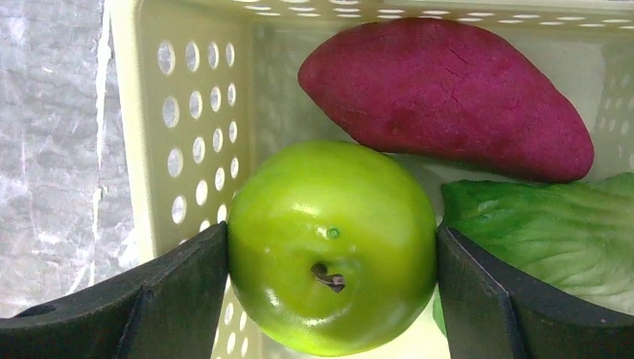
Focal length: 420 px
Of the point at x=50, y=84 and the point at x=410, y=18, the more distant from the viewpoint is the point at x=50, y=84.
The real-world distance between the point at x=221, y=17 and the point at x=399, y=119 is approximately 7 cm.
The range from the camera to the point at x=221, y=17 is 14 cm.
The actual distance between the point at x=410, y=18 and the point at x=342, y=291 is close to 9 cm.
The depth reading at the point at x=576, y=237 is 12 cm.
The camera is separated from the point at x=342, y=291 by 12 cm.
